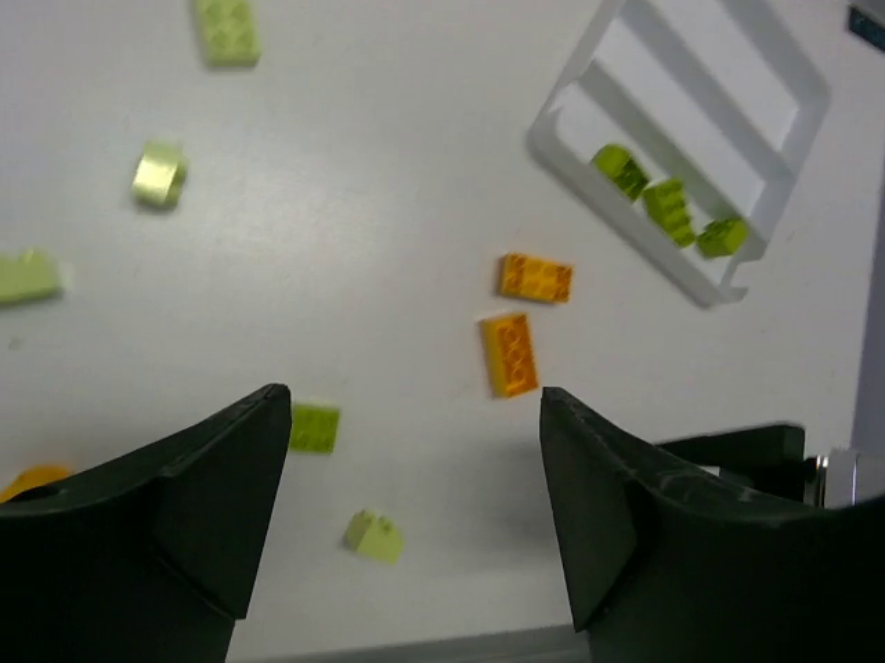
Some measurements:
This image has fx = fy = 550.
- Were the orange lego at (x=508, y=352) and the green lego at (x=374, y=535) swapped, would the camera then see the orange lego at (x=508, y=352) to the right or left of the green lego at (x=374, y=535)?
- left
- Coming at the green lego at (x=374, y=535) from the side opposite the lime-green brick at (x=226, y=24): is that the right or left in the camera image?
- right
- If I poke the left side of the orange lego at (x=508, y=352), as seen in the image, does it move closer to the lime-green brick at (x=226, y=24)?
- no
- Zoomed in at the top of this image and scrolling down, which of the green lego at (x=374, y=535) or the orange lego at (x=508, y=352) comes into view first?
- the orange lego
